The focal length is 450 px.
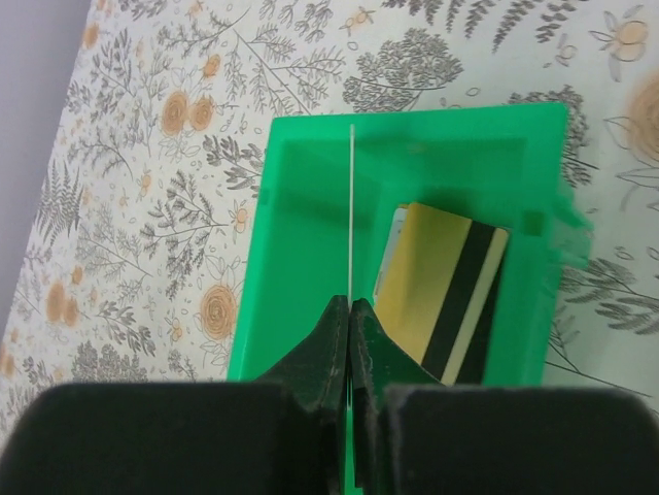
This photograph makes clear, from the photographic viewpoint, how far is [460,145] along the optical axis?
150 millimetres

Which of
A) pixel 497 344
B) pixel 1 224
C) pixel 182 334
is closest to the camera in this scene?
pixel 497 344

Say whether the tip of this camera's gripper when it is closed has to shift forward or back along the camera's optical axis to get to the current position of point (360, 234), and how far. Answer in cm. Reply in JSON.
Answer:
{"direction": "forward", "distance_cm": 9.1}

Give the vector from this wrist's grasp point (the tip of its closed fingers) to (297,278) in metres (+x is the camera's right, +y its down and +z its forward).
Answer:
(-0.022, -0.006, 0.057)

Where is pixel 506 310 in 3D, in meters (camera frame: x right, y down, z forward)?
(0.051, 0.018, 0.127)

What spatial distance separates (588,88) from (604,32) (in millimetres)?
24

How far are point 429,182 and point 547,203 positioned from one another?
0.097m

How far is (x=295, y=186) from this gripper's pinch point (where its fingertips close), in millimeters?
71

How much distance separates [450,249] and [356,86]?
119 mm

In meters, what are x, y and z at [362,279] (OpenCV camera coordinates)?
(0.019, 0.018, 0.246)

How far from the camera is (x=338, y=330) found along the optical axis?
0.362 ft

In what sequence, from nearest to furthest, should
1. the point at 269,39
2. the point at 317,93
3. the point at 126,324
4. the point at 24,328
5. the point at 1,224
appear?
the point at 317,93, the point at 269,39, the point at 126,324, the point at 24,328, the point at 1,224

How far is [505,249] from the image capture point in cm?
19.8

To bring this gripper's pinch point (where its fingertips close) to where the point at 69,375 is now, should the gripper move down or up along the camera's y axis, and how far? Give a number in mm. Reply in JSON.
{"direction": "down", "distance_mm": 110}

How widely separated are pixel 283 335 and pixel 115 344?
27.5cm

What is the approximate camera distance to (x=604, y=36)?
18.5 centimetres

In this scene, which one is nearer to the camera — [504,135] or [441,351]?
[504,135]

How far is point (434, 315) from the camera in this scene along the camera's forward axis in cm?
21.8

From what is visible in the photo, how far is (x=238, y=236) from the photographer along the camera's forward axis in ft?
1.054

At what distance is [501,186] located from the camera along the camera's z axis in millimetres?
194

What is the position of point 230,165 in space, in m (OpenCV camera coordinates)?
(-0.073, -0.061, 0.335)

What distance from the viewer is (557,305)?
186mm

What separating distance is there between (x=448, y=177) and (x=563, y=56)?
75mm

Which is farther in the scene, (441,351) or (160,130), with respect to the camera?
(160,130)

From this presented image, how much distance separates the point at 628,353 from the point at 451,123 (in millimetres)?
116

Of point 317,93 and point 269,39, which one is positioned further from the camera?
point 269,39

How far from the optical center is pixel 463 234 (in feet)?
0.694
